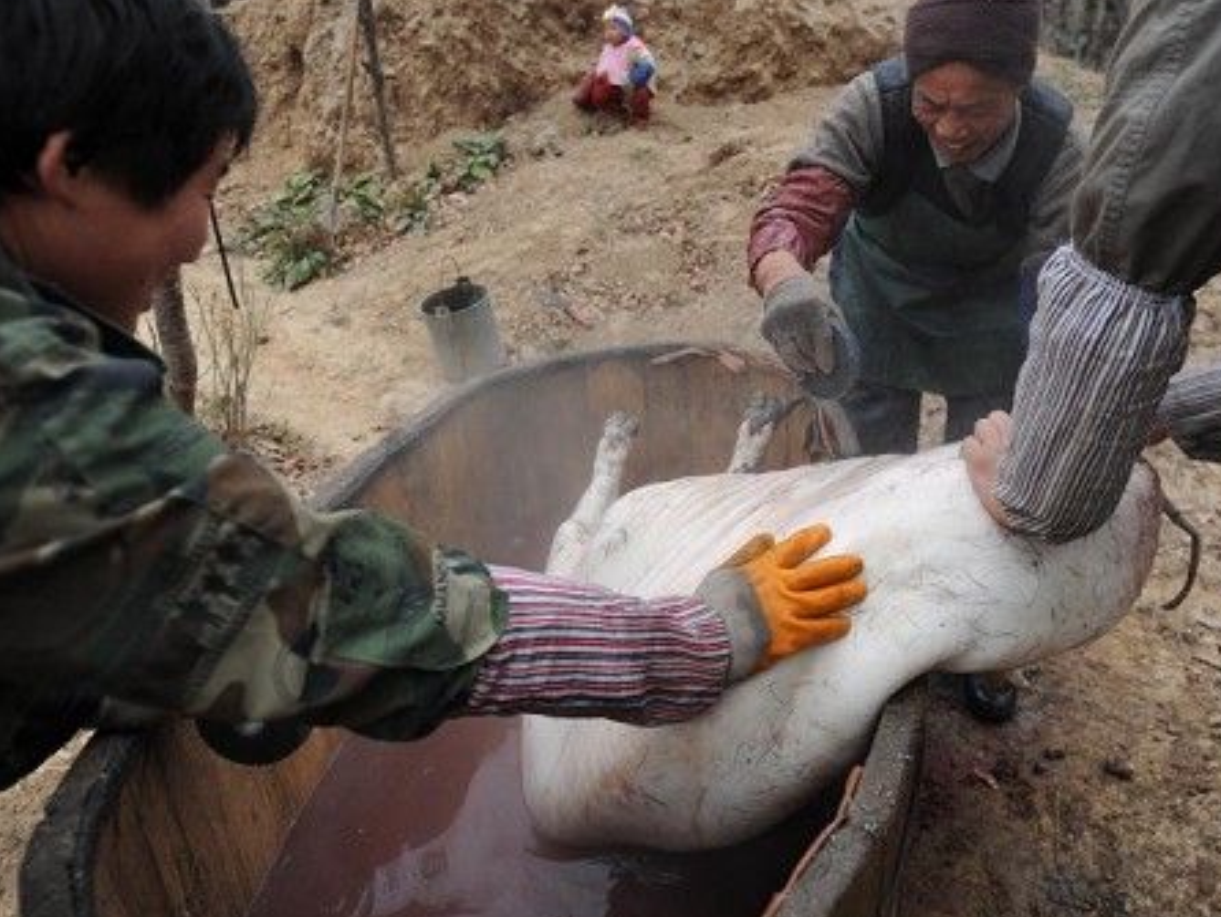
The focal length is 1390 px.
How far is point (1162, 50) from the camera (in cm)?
103.5
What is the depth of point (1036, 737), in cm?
219.8
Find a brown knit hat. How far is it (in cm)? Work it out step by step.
Pixel: (978, 20)
Edge pixels: (904, 42), (1038, 1)
Size in the image = sqrt((1038 - 904)^2 + (42 - 1)^2) = 140 px
Actual size: about 19.4 cm
Distance = focal length * actual size / size in the image = 1390 * 19.4 / 140 = 192.6 cm
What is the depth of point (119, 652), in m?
0.932
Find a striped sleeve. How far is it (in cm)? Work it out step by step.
Pixel: (1085, 395)
Edge pixels: (1041, 537), (1121, 280)
Size in the image = sqrt((1121 - 1041)^2 + (537 - 280)^2) = 269 px
Actual size: about 23.7 cm
Distance = focal length * actual size / size in the image = 1390 * 23.7 / 269 = 122.5 cm
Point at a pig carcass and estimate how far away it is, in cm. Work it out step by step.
Pixel: (830, 685)
Edge pixels: (524, 751), (1153, 488)
Size in the image = sqrt((1153 - 524)^2 + (751 - 488)^2) = 682 px
Actual size: about 71.9 cm
Distance = focal length * actual size / size in the image = 1390 * 71.9 / 682 = 146.5 cm
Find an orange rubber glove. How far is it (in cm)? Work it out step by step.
Pixel: (781, 598)
Edge pixels: (726, 625), (860, 559)
Size in the image = sqrt((860 - 726)^2 + (625 - 559)^2) = 149 px
Actual size: about 15.1 cm
Distance = focal length * actual size / size in the image = 1390 * 15.1 / 149 = 140.9 cm
